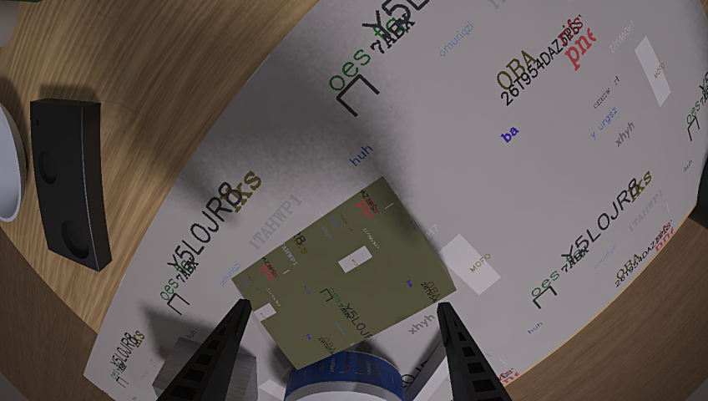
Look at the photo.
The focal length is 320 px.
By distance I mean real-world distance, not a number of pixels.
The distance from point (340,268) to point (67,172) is 6.9 inches.
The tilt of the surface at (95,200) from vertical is 0°.
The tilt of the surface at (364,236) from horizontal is 18°.
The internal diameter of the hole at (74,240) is 1.1 inches.
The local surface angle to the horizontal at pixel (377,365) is 90°.
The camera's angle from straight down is 21°.
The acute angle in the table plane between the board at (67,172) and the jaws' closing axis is 77°.
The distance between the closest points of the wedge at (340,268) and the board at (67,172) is 3.8 inches.
